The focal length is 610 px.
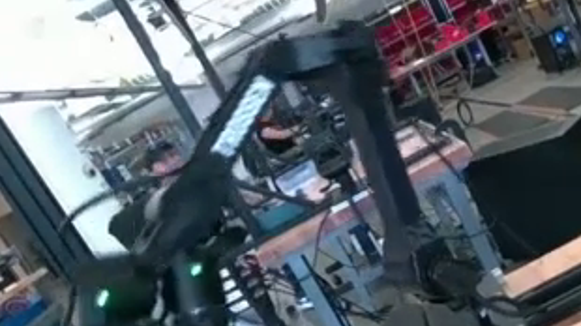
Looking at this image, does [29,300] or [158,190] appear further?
[29,300]

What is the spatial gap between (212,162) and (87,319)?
17.9 centimetres

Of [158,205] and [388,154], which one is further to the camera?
[388,154]

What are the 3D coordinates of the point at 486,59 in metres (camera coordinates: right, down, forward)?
(1.748, -0.925, 5.309)

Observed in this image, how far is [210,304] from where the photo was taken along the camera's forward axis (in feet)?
1.857

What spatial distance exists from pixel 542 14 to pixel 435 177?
400.9 cm

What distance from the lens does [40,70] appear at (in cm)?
475.5

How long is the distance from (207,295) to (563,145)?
84.02 inches

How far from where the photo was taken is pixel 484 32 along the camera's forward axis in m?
5.264

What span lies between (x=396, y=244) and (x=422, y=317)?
0.592 m

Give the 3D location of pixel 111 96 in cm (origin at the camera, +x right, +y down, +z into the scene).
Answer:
(-133.9, -49.1, 489.8)

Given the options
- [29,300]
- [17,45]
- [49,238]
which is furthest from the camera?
[17,45]

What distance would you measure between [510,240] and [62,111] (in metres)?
3.608

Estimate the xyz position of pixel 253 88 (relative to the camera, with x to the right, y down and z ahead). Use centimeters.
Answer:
(-3.4, -7.2, 62.3)

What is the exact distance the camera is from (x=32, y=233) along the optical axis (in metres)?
0.706

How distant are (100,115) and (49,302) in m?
1.510

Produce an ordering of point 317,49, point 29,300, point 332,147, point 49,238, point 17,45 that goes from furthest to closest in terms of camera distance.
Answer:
point 17,45 > point 29,300 > point 332,147 > point 49,238 > point 317,49

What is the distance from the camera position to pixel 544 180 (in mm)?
2420

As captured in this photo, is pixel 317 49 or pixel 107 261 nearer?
pixel 107 261

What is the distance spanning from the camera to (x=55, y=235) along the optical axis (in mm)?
709

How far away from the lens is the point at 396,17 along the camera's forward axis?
5.148 metres

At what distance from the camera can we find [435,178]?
183.7cm

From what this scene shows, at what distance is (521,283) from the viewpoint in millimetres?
768
